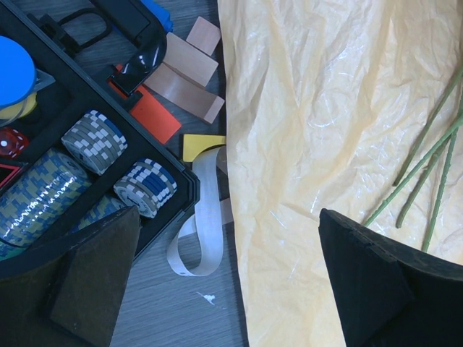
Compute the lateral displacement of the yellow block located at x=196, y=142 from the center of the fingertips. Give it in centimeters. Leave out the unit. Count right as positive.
-2.9

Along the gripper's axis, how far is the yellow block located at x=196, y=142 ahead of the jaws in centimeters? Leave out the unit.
11.9

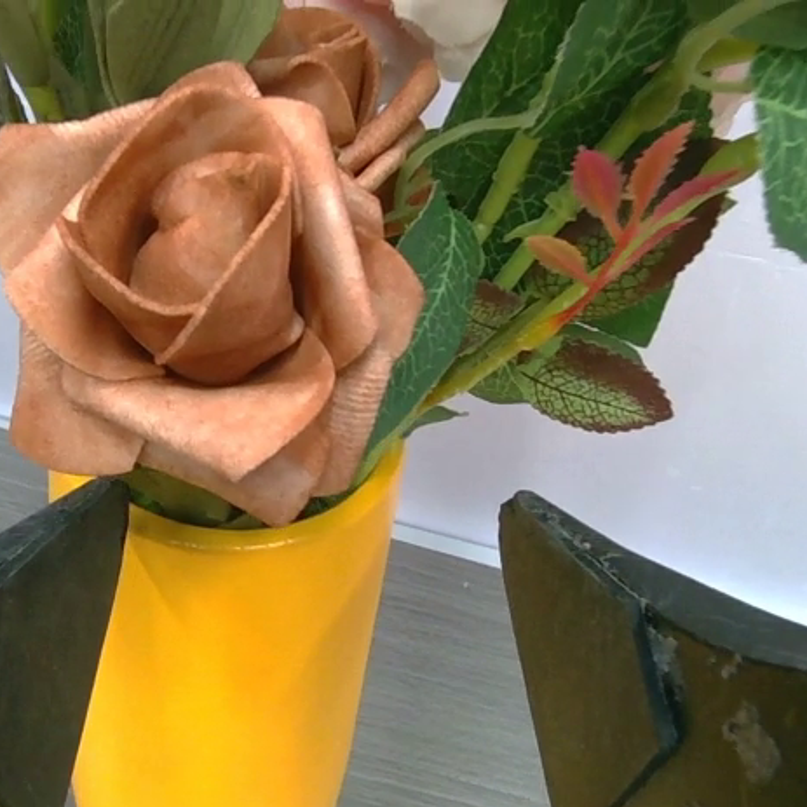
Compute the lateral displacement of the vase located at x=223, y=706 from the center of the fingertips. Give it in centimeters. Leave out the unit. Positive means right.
-2.3

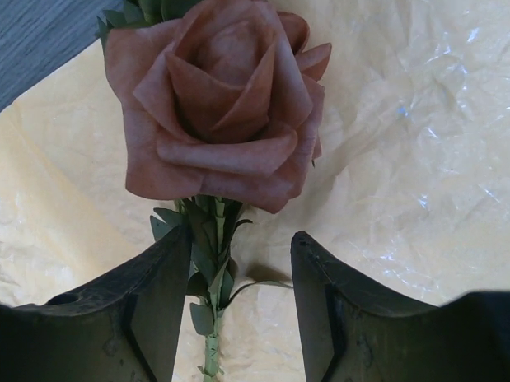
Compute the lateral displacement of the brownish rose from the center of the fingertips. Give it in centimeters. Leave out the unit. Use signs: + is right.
-0.5

